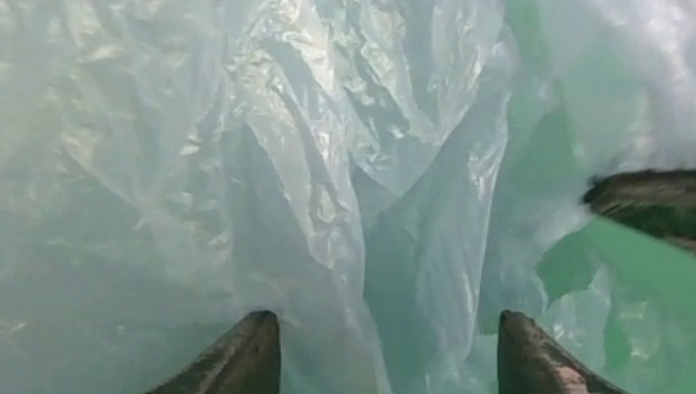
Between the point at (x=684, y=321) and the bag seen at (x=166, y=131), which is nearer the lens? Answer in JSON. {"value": "bag seen at (x=166, y=131)"}
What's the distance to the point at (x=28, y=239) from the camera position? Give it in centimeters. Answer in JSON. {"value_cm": 13.1}
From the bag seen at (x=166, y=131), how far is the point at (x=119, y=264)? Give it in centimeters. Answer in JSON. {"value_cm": 2.5}
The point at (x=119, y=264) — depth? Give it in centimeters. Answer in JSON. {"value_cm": 13.4}
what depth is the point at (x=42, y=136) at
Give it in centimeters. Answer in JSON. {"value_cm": 13.3}
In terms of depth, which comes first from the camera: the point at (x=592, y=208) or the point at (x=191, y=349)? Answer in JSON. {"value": "point at (x=191, y=349)"}
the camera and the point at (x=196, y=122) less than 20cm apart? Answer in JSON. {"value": true}
